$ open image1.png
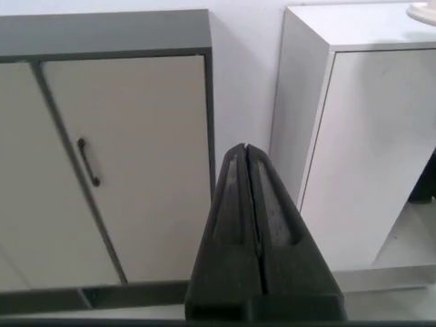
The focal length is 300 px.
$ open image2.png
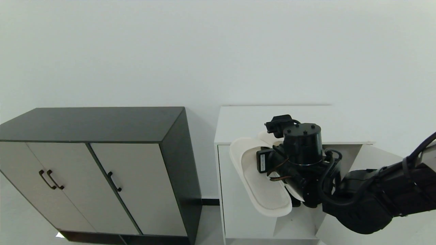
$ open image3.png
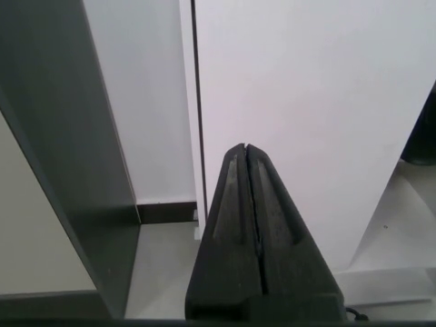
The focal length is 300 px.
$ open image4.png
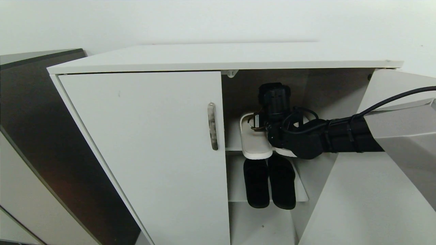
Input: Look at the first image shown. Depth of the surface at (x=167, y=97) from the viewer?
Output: Somewhere near 46 centimeters.
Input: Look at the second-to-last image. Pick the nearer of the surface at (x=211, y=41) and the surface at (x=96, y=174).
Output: The surface at (x=211, y=41) sits closer.
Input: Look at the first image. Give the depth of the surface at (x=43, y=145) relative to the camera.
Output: Maybe 50 centimeters.
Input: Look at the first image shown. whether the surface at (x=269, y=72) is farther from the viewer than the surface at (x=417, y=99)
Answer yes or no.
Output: yes
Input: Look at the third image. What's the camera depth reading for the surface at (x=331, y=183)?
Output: 36 centimeters from the camera.
